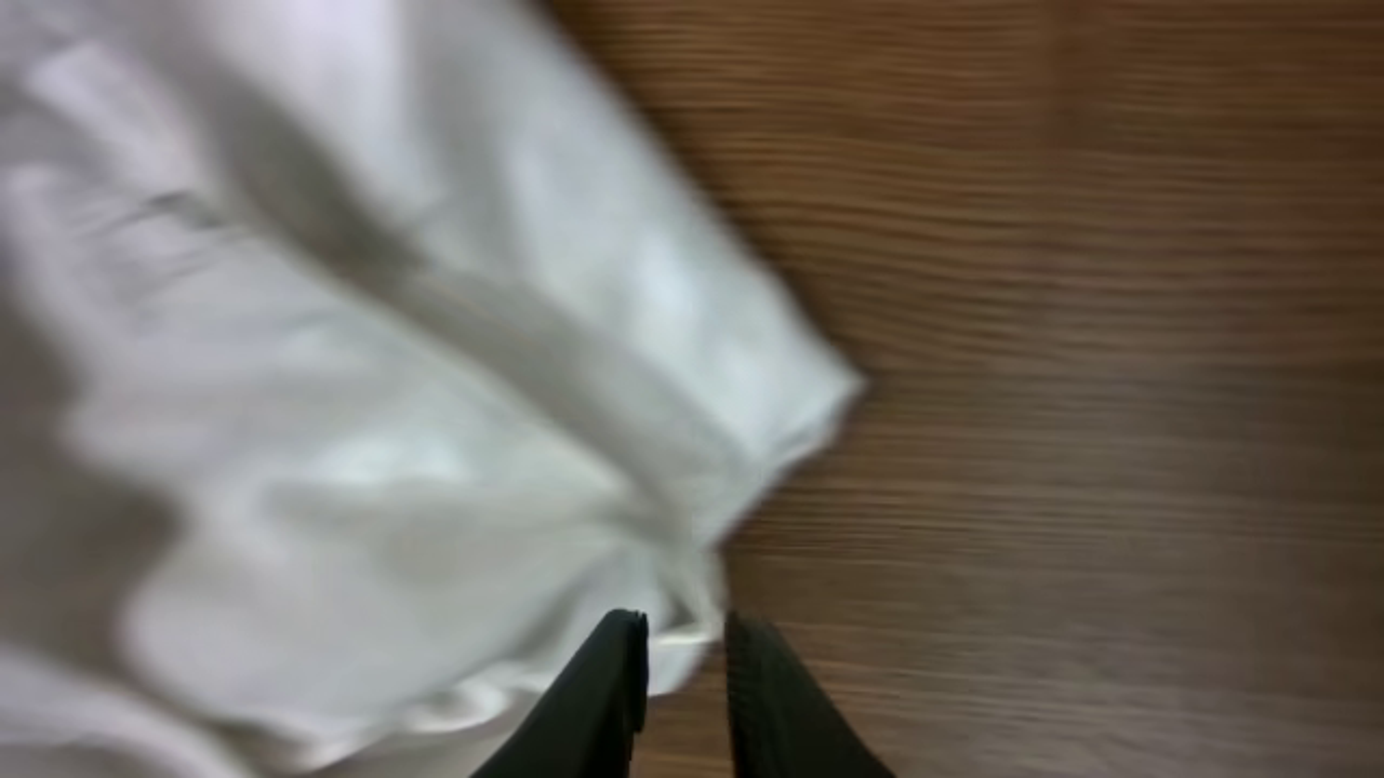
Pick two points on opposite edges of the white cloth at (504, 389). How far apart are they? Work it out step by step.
Physical size: about 17.5 cm
Edge pixels: (70, 389), (855, 389)
Apparent size = 855 - 70 = 785 px
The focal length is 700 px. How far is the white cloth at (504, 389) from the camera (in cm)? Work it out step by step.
Depth = focal length * physical size / apparent size = 700 * 17.5 / 785 = 15.6 cm
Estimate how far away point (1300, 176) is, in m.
0.14
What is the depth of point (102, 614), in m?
0.16
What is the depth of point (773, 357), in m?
0.15
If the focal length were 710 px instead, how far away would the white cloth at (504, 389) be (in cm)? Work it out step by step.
Depth = focal length * physical size / apparent size = 710 * 17.5 / 785 = 15.8 cm
